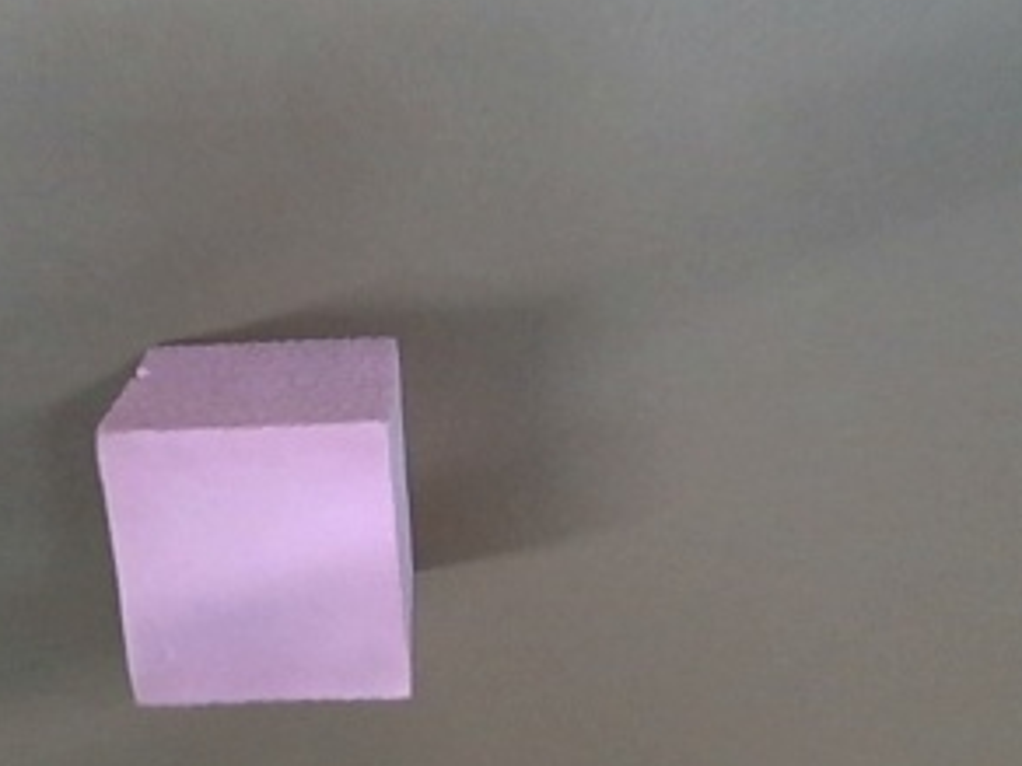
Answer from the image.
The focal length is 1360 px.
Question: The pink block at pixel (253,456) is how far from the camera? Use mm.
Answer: 270

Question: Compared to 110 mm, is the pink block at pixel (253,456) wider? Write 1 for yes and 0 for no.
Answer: 0

